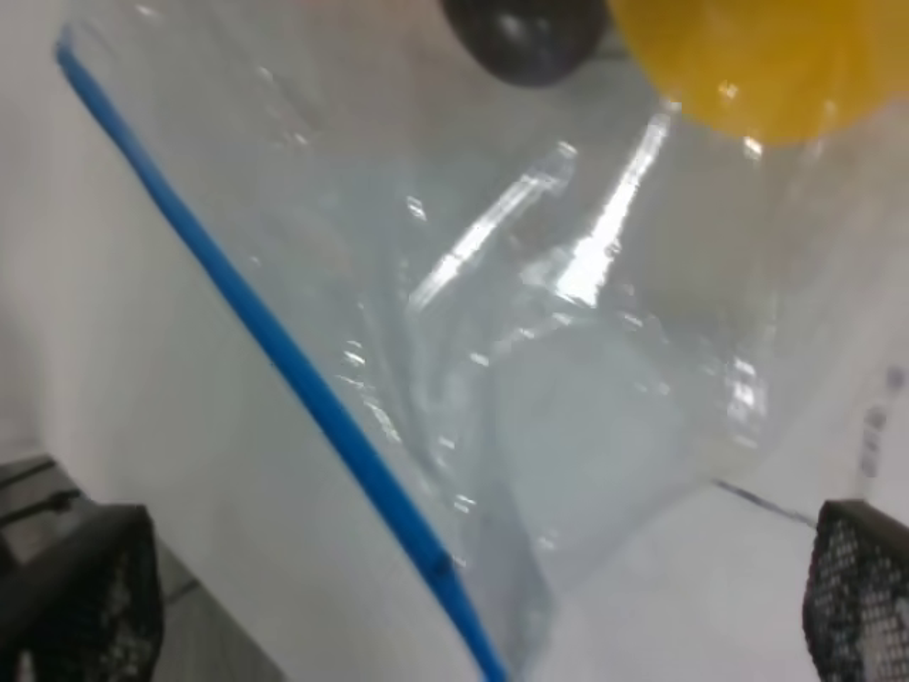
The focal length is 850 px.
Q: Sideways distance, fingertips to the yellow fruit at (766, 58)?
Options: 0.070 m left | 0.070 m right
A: 0.070 m right
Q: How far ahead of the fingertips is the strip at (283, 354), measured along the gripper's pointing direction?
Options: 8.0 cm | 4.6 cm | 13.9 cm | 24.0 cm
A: 24.0 cm
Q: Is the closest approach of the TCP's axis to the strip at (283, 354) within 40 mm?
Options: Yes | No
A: No
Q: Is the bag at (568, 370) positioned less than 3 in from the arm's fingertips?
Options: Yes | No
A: No
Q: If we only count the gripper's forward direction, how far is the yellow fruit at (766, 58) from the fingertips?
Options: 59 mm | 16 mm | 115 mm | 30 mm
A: 115 mm
